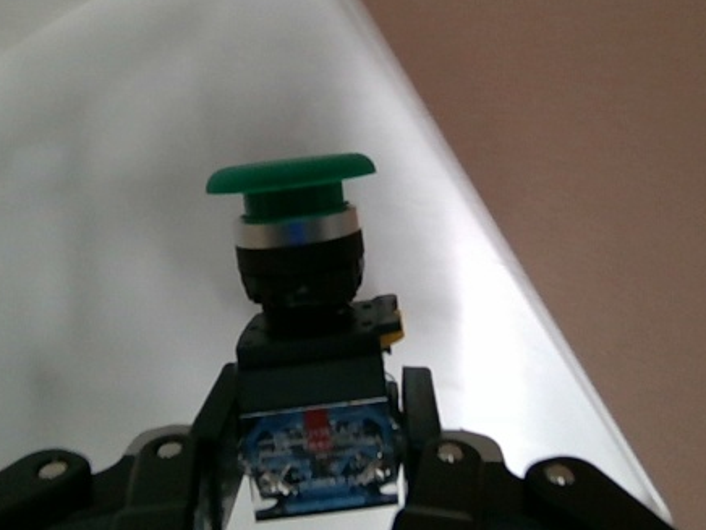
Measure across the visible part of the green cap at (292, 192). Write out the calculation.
True size ~ 1.3 cm
Edge pixels: (288, 159), (295, 218)
Size in pixels = sqrt((295 - 288)**2 + (218 - 159)**2) = 59 px
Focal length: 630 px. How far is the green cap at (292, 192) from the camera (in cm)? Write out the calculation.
Depth = focal length * true size / size in pixels = 630 * 1.3 / 59 = 13.9 cm
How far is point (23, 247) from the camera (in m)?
0.208
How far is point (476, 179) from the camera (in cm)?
21.8
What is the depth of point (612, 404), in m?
0.218
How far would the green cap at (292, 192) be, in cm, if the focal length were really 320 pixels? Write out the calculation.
Depth = focal length * true size / size in pixels = 320 * 1.3 / 59 = 7.1 cm
